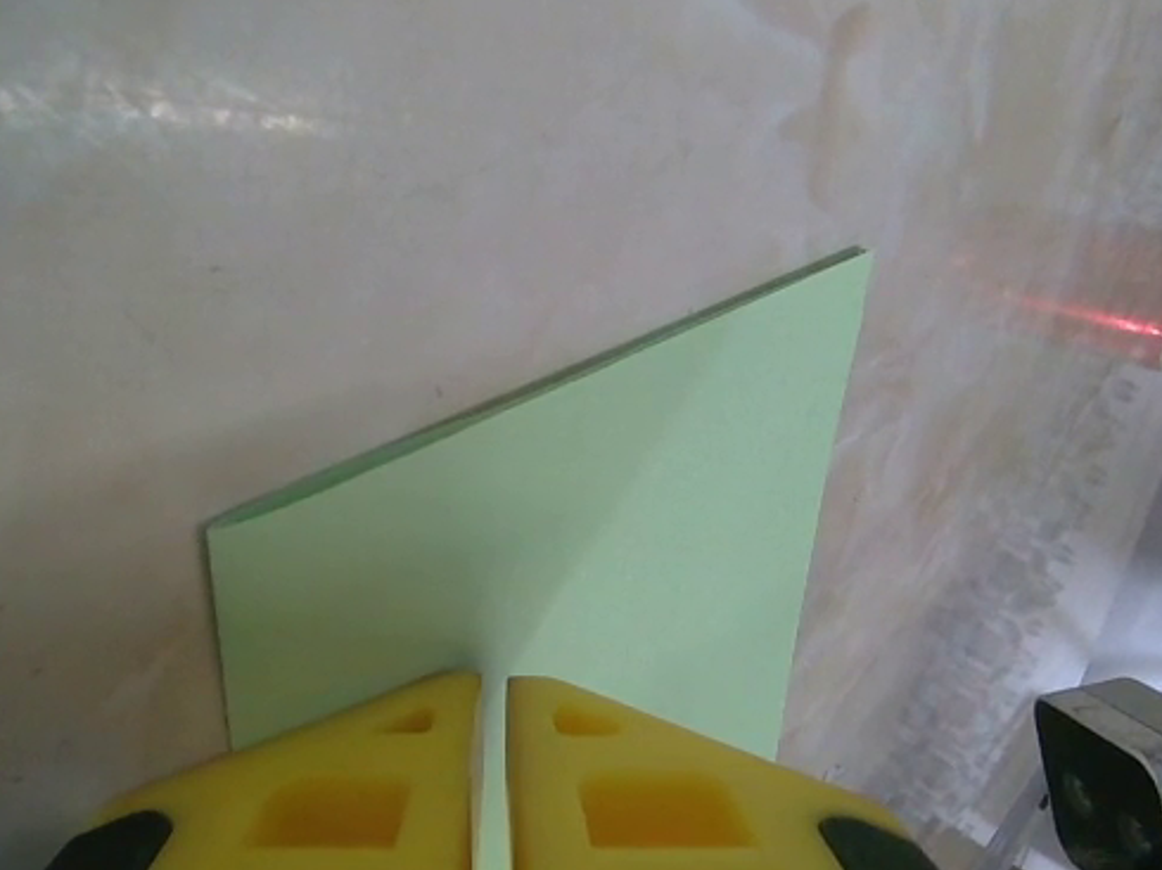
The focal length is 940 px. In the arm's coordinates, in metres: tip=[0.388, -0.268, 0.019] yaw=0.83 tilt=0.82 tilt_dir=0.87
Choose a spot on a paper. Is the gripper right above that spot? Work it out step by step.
Paper: at (603, 532)
Where the gripper would land: (474, 707)
Offset right in the picture: about 0.018 m
Offset up in the picture: about 0.014 m
Picture right, in the arm's axes = (cos(yaw), sin(yaw)) = (cos(0.83), sin(0.83)) = (0.675, 0.738)
Picture up, in the arm's axes = (-sin(yaw), cos(yaw)) = (-0.738, 0.675)
Move = offset right * picture right + offset up * picture up = 0.018 * (0.675, 0.738) + 0.014 * (-0.738, 0.675) = (0.002, 0.023) m
Target = tip + move = (0.388, -0.268) + (0.002, 0.023) = (0.390, -0.245) m
Distance to move = sqrt(0.002^2 + 0.023^2) = 0.023 m
Lined up (within 0.02 m)? 0.023 >= 0.02, so no
